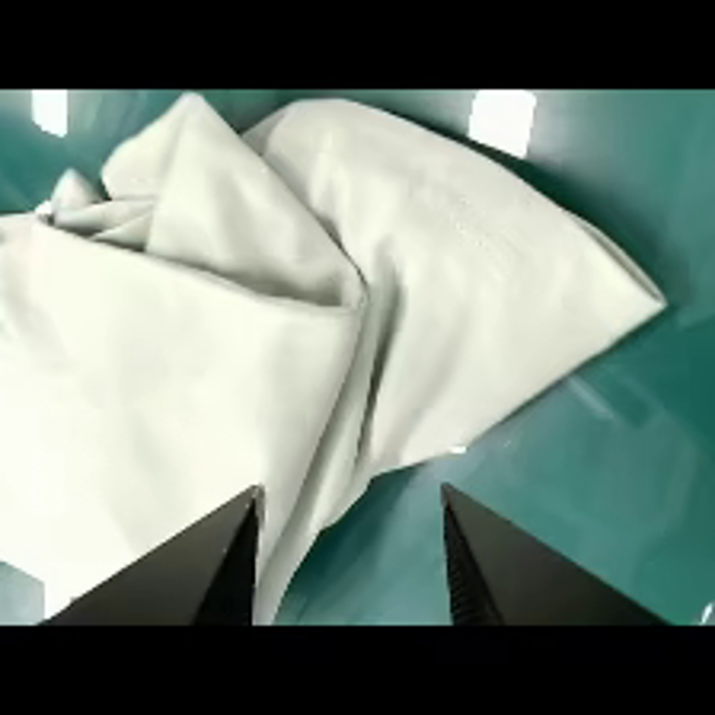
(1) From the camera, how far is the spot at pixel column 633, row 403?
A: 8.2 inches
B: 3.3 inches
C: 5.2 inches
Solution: A
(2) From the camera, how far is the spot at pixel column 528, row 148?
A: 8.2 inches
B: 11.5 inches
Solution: A
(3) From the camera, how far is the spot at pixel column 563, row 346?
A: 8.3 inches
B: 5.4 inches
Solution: A
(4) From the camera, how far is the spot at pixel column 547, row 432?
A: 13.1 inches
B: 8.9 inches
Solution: B
